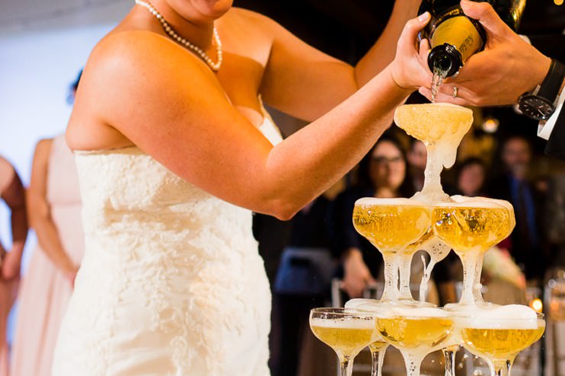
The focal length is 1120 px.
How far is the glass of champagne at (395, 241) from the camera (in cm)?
149.1
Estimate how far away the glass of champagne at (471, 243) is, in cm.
150.1
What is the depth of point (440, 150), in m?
1.58
